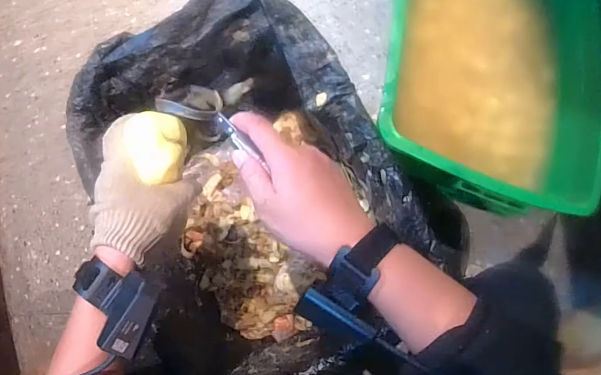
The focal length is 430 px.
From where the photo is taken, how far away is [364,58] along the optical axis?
918 millimetres

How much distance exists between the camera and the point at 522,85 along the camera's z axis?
2.455 ft

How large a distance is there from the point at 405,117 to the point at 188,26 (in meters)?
0.43

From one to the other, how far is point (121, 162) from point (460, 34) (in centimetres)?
68.6

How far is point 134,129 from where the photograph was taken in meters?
0.37

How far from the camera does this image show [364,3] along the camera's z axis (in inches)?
35.81

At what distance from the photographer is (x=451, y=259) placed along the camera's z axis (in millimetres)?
772

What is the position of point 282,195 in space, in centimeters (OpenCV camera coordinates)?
(-1.3, 0.6, 31.5)

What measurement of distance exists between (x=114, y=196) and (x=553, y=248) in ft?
3.08

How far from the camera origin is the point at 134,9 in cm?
92.4

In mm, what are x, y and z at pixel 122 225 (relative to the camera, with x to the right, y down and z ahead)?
(-153, 36, 352)

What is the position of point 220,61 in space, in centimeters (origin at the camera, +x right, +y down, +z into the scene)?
(-11.5, -18.9, 61.8)

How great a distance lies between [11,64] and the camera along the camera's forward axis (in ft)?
3.07

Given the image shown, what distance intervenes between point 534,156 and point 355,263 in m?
0.61

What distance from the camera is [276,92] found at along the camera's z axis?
2.736ft

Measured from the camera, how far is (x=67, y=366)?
0.962ft
